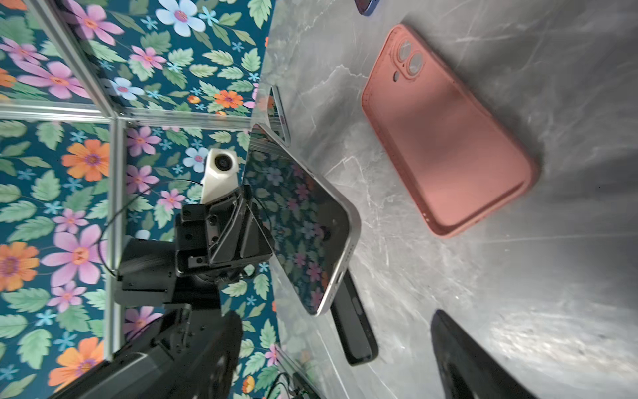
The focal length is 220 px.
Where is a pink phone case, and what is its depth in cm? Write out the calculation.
Position in the image: (445, 138)
Edge pixels: (392, 161), (475, 97)
Size in pixels = sqrt((475 - 392)**2 + (161 - 97)**2) = 105 px
True size ~ 7.5 cm
Depth = focal length * true size / size in pixels = 220 * 7.5 / 105 = 15.7 cm
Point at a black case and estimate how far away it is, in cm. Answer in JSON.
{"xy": [352, 321], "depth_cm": 28.8}
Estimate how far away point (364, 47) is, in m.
0.228
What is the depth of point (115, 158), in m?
0.649
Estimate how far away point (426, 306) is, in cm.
18.5
